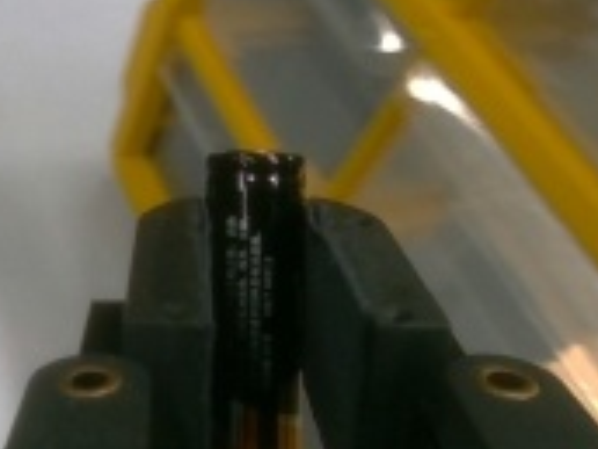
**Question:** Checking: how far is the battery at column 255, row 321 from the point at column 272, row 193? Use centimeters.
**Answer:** 1.8 cm

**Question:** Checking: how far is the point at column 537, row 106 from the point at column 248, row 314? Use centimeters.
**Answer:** 14.1 cm

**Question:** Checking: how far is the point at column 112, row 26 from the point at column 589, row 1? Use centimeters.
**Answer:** 36.5 cm

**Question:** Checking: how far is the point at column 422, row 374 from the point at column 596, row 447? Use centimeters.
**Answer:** 1.7 cm

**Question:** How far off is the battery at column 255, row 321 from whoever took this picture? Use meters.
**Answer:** 0.095 m

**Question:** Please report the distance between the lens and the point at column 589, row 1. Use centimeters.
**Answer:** 20.1 cm

